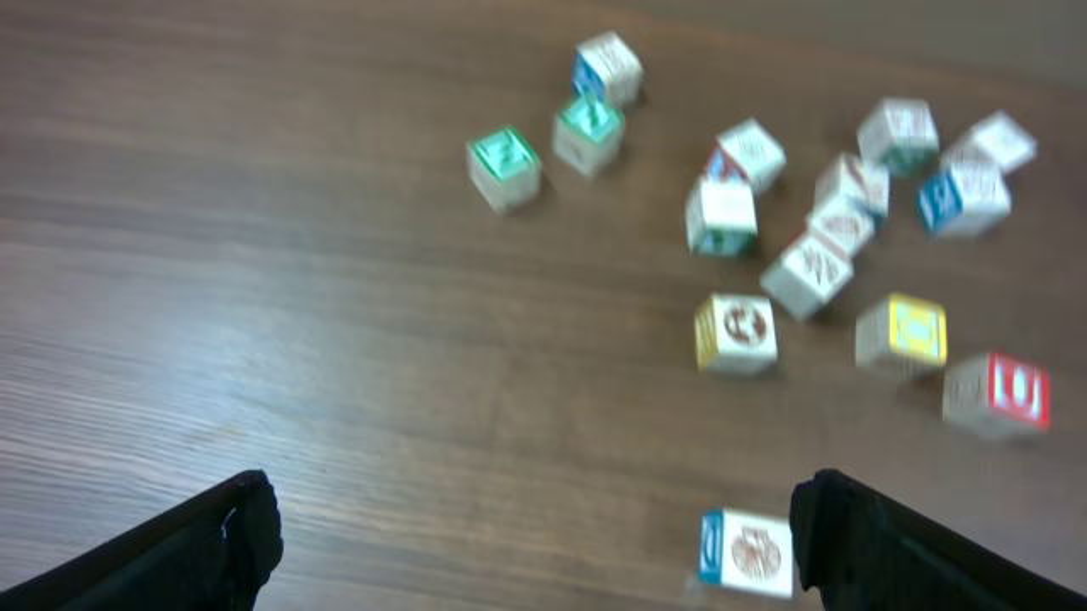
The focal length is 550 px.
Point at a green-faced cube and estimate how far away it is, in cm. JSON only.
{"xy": [586, 121], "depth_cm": 32.0}
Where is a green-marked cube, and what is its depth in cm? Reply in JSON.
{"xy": [722, 228], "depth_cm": 29.8}
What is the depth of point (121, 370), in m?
0.274
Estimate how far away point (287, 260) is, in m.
0.305
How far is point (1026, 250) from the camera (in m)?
0.342
